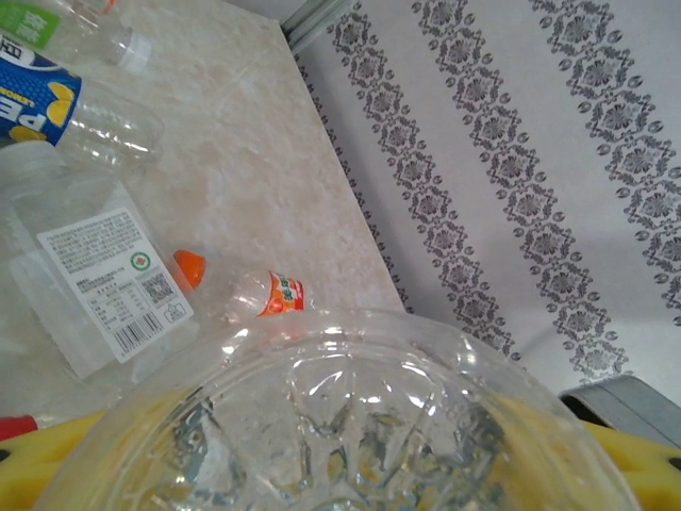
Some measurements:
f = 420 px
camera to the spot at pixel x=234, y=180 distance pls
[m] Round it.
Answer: 0.44 m
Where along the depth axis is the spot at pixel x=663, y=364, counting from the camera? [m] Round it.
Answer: 0.54 m
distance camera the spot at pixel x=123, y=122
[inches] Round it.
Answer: 12 in
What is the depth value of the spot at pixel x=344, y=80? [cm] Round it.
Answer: 68 cm
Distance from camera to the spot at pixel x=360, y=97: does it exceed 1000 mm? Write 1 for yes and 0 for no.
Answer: 0
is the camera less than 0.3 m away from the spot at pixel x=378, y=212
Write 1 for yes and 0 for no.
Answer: 0
